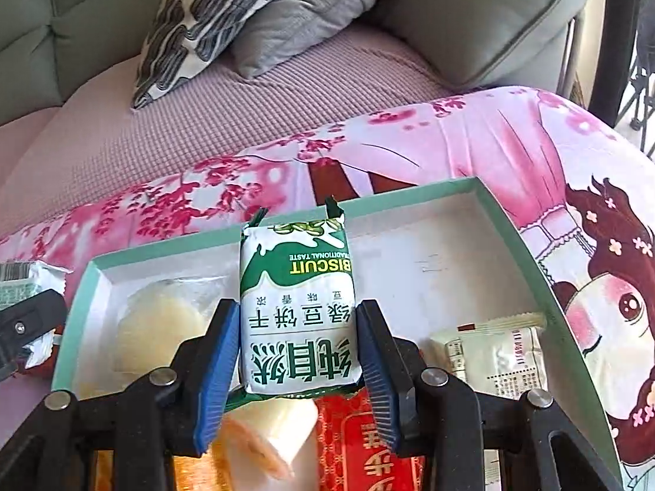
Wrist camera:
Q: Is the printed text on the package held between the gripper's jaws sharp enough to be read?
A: Yes, the printed text on the held package is sharp enough to be read.
Q: width of the green mung-bean biscuit pack @ x=296, y=311?
A: About 3.9cm across.
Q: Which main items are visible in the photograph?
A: Gripper, packaged snacks, tray, patterned cloth, sofa, cushions.
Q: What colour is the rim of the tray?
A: The rim of the tray is a muted green.
Q: How far away from the viewer does the tray @ x=429, y=189 sit?
A: Close to 22.9cm.
